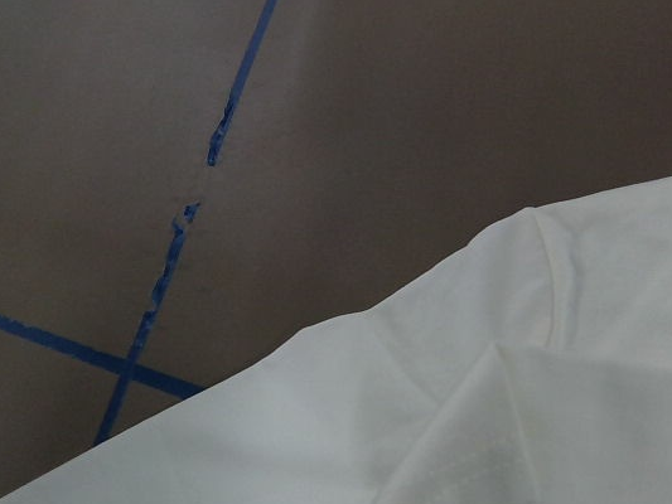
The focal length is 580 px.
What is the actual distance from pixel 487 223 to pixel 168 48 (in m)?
0.295

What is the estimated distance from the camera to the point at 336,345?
0.313 meters

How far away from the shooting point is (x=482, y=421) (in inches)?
9.98

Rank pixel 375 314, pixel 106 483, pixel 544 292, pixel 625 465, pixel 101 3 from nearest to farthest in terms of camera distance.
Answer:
pixel 625 465 → pixel 544 292 → pixel 375 314 → pixel 106 483 → pixel 101 3

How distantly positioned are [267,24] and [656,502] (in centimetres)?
36.8

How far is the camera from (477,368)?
0.881 feet

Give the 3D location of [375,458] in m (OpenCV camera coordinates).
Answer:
(0.019, 0.100, 0.285)

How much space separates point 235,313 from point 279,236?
53mm

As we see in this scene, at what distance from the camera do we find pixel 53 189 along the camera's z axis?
1.465 ft

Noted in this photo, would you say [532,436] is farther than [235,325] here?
No

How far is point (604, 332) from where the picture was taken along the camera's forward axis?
26.6cm

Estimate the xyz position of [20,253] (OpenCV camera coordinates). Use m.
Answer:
(-0.240, 0.001, 0.435)

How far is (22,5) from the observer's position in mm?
562

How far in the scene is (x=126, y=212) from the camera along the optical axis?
408 mm

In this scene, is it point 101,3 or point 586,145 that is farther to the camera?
point 101,3

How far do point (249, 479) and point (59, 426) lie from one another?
0.469 feet

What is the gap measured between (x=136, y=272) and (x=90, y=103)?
0.171 metres

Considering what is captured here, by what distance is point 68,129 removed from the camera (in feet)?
1.527

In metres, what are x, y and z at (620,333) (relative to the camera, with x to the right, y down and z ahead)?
(0.126, 0.036, 0.264)

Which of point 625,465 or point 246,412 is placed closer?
point 625,465

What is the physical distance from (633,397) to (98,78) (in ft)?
1.447

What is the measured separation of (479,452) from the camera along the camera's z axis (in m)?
0.248

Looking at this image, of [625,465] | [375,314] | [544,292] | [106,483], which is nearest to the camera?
[625,465]
